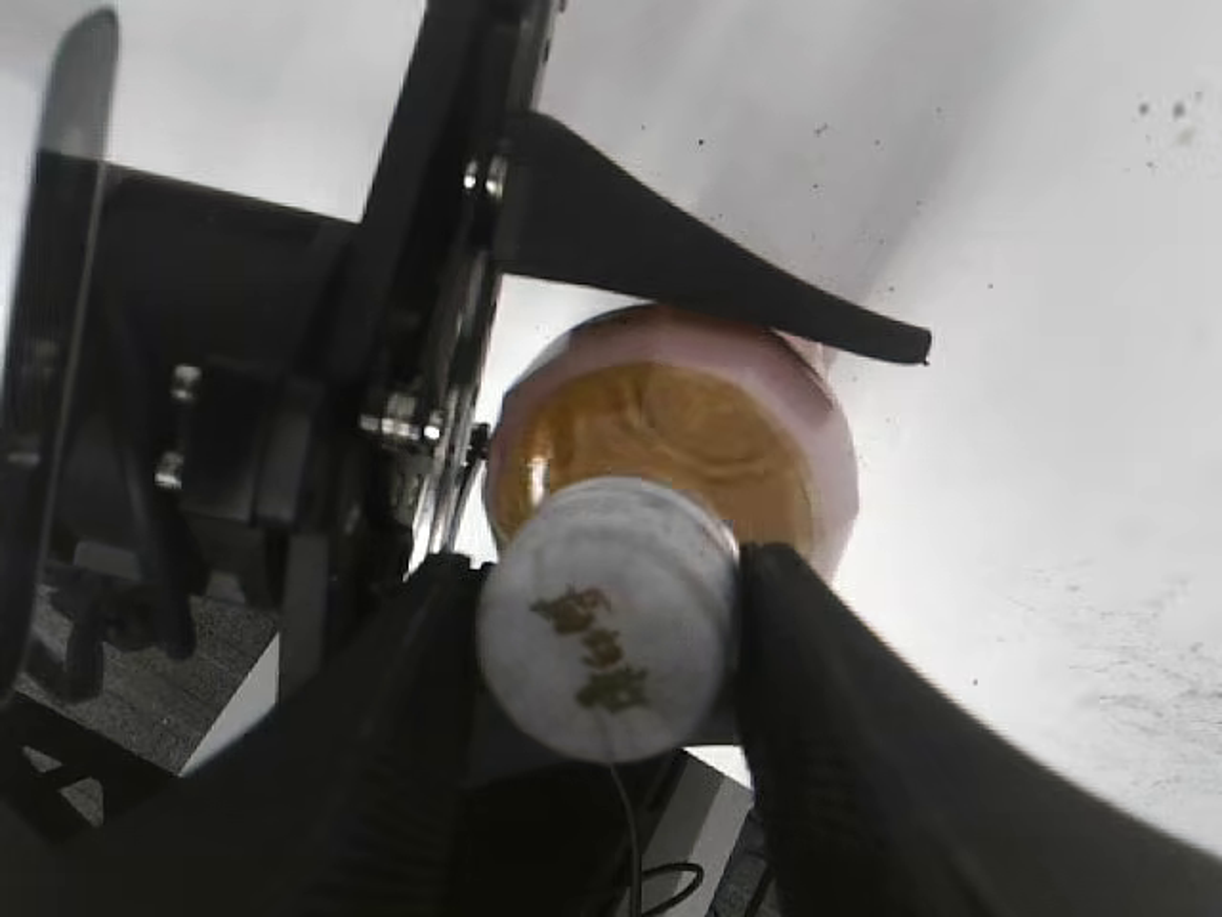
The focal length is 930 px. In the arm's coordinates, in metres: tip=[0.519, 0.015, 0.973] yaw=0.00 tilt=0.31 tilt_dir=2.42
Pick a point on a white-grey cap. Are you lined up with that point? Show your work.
White-grey cap: at (608, 616)
Going straight down, the gripper lands at: (606, 619)
Gap right in the picture: about 0.004 m
Gap up in the picture: about 0.009 m
Picture right, in the arm's axes = (cos(yaw), sin(yaw)) = (cos(0.00), sin(0.00)) = (1.000, 0.000)
Picture up, in the arm's axes = (-sin(yaw), cos(yaw)) = (0.000, 1.000)
Move = gap right * picture right + gap up * picture up = 0.004 * (1.000, 0.000) + 0.009 * (0.000, 1.000) = (0.004, 0.009) m
Goal = tip + move = (0.519, 0.015) + (0.004, 0.009) = (0.523, 0.024) m
Length of the move = sqrt(0.004^2 + 0.009^2) = 0.010 m
Lined up (within 0.02 m)? 0.010 < 0.02, so yes
